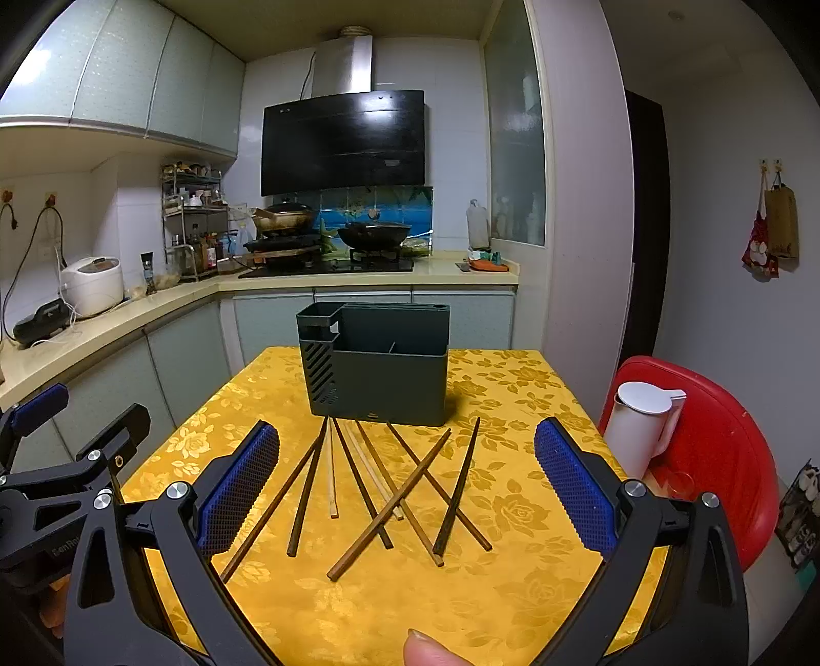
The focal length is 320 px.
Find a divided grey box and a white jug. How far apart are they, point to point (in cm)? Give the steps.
Divided grey box: pixel (374, 361), depth ≈ 42.1 cm
White jug: pixel (644, 417), depth ≈ 46.9 cm
Offset in the image plane ≈ 52.0 cm
Depth offset = 46.9 - 42.1 = 4.8 cm
Distance = sqrt(offset in the image plane^2 + depth offset^2) = sqrt(52.0^2 + 4.8^2) = 52.2 cm
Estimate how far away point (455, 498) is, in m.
0.30
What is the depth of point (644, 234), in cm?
149.4
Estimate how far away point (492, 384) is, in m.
0.56
